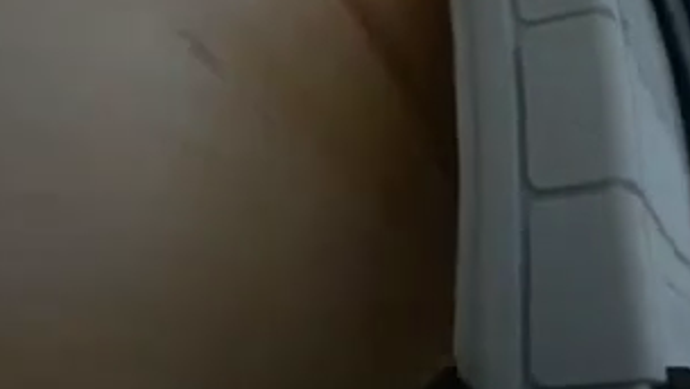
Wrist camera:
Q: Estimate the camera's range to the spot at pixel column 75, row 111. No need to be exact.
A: 4 inches.
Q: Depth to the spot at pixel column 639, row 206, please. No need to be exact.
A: 4 inches.
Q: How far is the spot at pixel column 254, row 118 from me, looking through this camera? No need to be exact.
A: 5 inches.
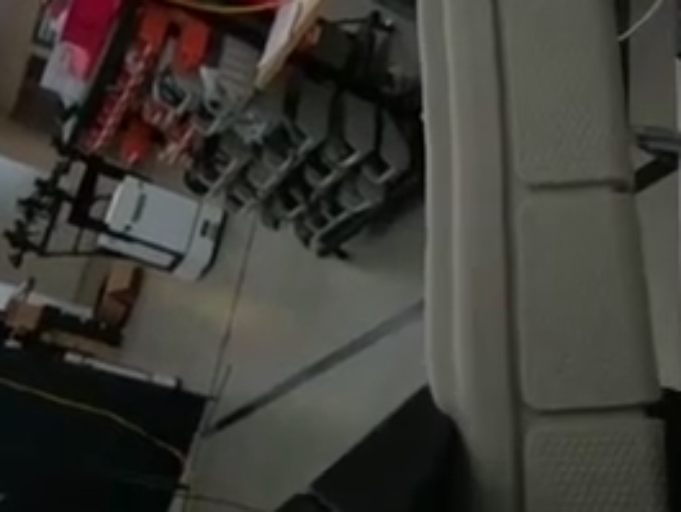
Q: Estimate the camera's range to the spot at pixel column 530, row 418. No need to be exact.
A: 3 inches.
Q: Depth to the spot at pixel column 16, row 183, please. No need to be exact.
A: 212 inches.
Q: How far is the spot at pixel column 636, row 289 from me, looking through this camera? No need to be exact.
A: 3 inches.
